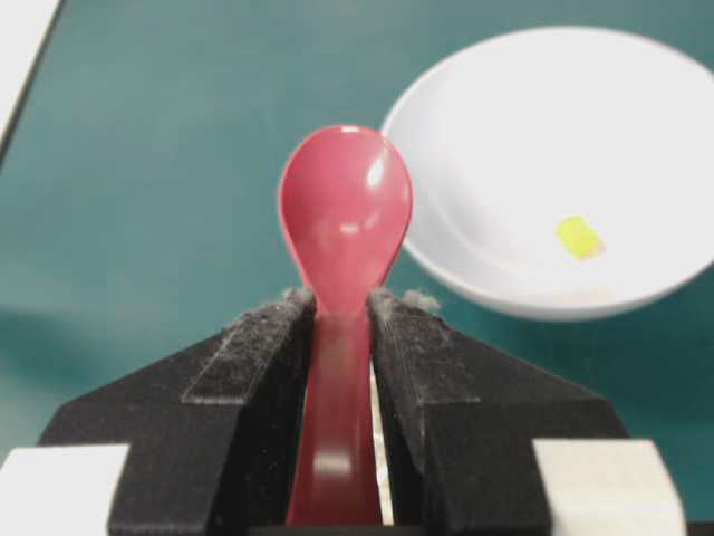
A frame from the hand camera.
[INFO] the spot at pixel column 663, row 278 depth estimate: 27 cm
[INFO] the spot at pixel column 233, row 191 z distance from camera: 41 cm
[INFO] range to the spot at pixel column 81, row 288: 38 cm
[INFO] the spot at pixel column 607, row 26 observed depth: 43 cm
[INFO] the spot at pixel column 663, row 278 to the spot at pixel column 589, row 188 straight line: 10 cm
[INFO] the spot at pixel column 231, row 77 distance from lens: 46 cm
